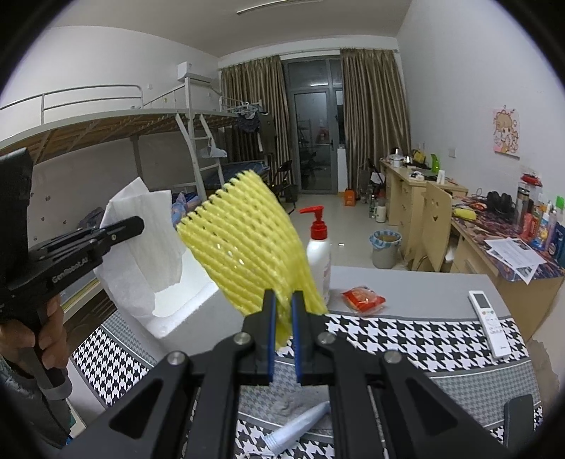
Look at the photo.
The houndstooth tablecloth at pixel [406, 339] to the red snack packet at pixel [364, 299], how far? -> About 11.5 cm.
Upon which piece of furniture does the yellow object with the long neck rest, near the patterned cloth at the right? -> None; no such object is visible.
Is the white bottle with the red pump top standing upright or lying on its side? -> The bottle is standing upright.
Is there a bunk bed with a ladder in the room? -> Yes, there is a raised bunk bed with a ladder.
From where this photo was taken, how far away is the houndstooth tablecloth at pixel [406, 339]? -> About 29.4 cm.
